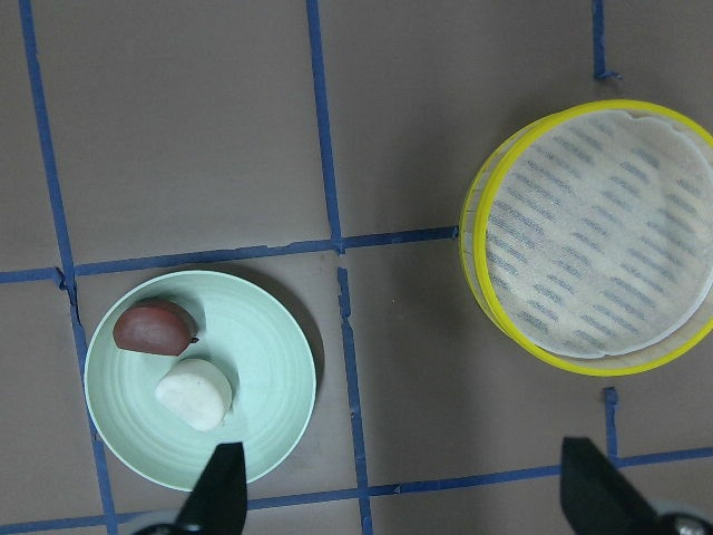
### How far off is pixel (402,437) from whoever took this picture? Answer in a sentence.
Seen from the camera, pixel (402,437) lies at a depth of 49.0 centimeters.

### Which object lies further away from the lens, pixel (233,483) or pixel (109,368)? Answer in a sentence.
Of pixel (233,483) and pixel (109,368), the more remote from the camera is pixel (109,368).

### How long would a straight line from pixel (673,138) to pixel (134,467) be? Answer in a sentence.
The actual distance between pixel (673,138) and pixel (134,467) is close to 53.8 centimeters.

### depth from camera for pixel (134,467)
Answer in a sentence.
The scene depth at pixel (134,467) is 45.9 centimeters.

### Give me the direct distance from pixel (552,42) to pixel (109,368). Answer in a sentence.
A straight line from pixel (552,42) to pixel (109,368) would be 48.1 centimeters long.

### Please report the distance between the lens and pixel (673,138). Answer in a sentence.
The range from the camera to pixel (673,138) is 42.0 centimeters.

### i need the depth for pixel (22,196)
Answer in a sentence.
Seen from the camera, pixel (22,196) lies at a depth of 45.3 centimeters.

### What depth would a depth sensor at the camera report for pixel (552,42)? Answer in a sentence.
Measured from the camera, pixel (552,42) is 44.8 centimeters away.

